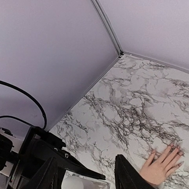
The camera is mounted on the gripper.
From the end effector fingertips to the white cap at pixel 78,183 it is 2.1 centimeters.
